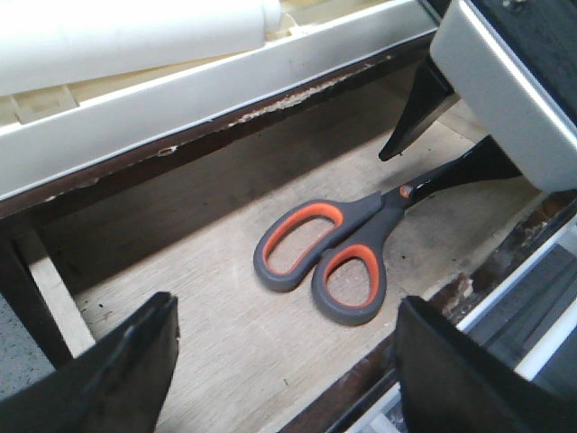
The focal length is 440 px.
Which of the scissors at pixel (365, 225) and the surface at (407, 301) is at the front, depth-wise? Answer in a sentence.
For the scissors at pixel (365, 225) versus the surface at (407, 301), closer to the camera is the surface at (407, 301).
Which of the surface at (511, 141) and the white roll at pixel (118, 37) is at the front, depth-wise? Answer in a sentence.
For the surface at (511, 141) versus the white roll at pixel (118, 37), closer to the camera is the surface at (511, 141).
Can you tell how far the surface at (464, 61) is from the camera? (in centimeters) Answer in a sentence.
The z-distance from the camera to the surface at (464, 61) is 14.0cm.
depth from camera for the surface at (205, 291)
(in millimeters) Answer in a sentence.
Along the camera's viewing axis, the surface at (205, 291) is 245mm out.
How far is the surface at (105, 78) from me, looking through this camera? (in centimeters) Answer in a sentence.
The surface at (105, 78) has a depth from the camera of 17.8cm.
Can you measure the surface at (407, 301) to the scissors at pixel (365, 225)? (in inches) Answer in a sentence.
The 3D distance between the surface at (407, 301) and the scissors at pixel (365, 225) comes to 6.7in.
